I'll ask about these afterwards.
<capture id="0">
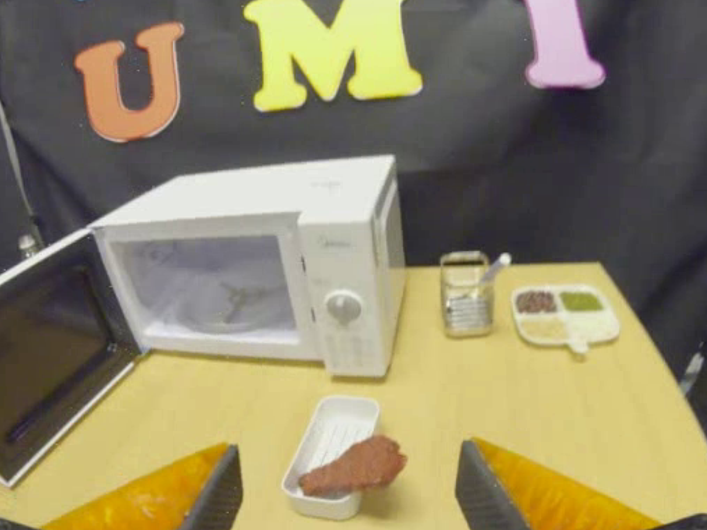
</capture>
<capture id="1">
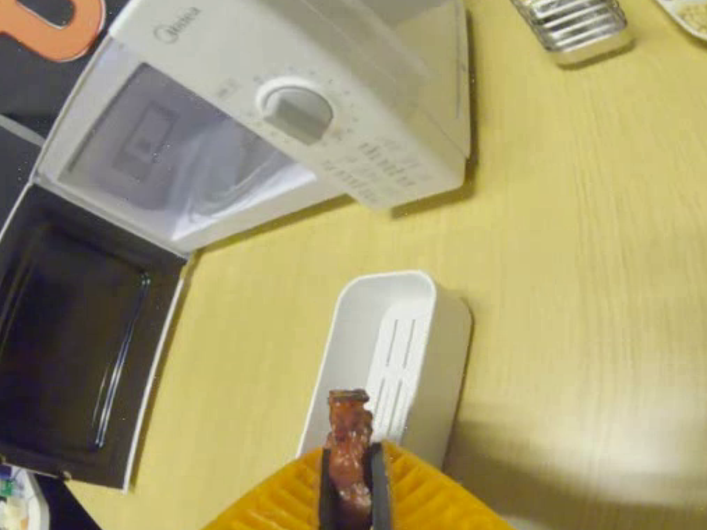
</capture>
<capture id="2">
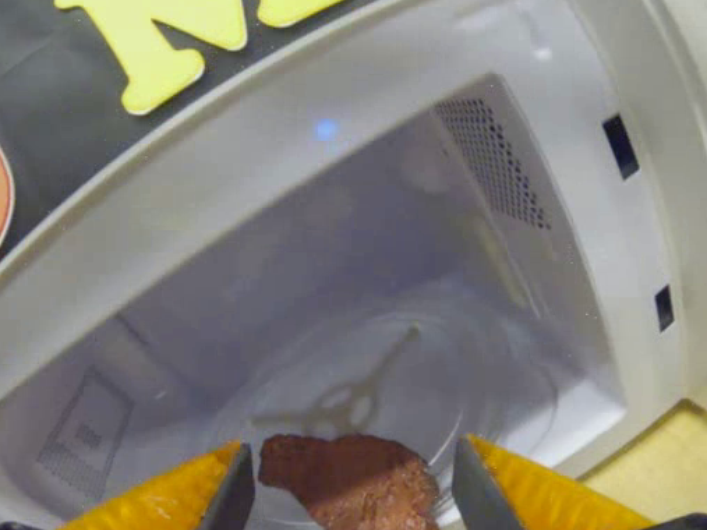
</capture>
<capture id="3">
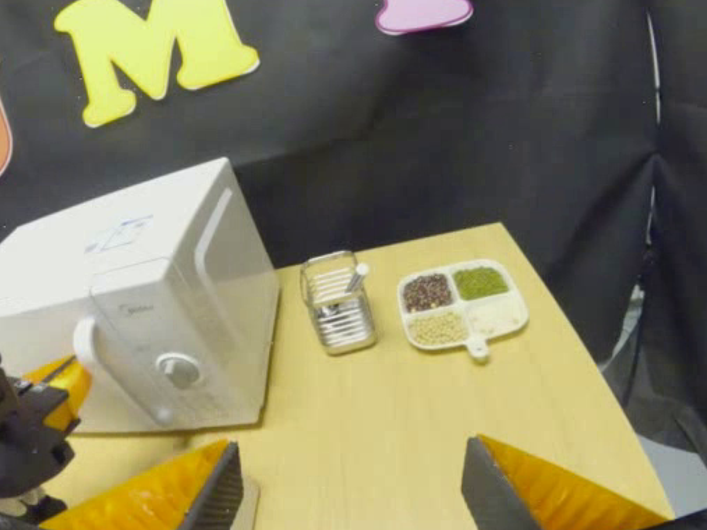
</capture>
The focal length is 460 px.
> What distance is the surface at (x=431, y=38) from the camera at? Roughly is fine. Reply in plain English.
The surface at (x=431, y=38) sits 66 cm from the camera.
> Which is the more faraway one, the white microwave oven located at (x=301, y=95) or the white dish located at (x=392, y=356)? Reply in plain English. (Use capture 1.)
Of the white microwave oven located at (x=301, y=95) and the white dish located at (x=392, y=356), the one farther from the camera is the white dish.
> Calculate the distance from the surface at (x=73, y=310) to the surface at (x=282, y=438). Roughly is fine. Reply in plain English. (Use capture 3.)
The vector from the surface at (x=73, y=310) to the surface at (x=282, y=438) has a length of 28 cm.
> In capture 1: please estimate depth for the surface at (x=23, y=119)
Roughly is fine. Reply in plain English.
The depth of the surface at (x=23, y=119) is 86 cm.
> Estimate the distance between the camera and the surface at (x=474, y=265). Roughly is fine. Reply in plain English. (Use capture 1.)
The surface at (x=474, y=265) has a depth from the camera of 28 cm.
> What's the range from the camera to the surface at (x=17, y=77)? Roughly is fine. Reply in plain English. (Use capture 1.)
The depth at the surface at (x=17, y=77) is 74 cm.
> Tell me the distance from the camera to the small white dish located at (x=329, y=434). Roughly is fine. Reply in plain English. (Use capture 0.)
Along the camera's viewing axis, the small white dish located at (x=329, y=434) is 47 cm out.
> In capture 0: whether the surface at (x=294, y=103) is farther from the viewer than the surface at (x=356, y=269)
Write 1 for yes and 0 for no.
1
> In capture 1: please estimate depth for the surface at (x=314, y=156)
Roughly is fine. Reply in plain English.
The distance from the camera to the surface at (x=314, y=156) is 28 cm.
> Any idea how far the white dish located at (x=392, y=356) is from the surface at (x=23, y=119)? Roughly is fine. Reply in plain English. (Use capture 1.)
In the real scene, the white dish located at (x=392, y=356) and the surface at (x=23, y=119) are separated by 117 cm, point to point.
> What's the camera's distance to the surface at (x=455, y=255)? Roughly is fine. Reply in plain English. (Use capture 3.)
The surface at (x=455, y=255) appears at a camera distance of 70 cm.
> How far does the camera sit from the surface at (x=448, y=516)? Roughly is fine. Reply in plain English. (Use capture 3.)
The depth of the surface at (x=448, y=516) is 34 cm.
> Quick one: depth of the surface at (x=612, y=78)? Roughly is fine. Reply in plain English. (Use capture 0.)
The camera's distance to the surface at (x=612, y=78) comes out to 72 cm.
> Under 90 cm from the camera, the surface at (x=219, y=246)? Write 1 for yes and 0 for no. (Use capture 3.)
1
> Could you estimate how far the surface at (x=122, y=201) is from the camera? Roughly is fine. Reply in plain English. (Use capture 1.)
The depth of the surface at (x=122, y=201) is 47 cm.
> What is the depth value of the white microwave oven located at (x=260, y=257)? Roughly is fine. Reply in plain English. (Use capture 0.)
From the lens, the white microwave oven located at (x=260, y=257) is about 77 cm away.
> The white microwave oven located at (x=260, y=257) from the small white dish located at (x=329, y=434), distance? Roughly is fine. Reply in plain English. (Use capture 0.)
distance from the white microwave oven located at (x=260, y=257) to the small white dish located at (x=329, y=434) is roughly 40 cm
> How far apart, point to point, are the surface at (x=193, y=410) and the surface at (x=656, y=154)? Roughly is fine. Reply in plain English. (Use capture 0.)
As the crow flies, the surface at (x=193, y=410) to the surface at (x=656, y=154) is 101 cm.
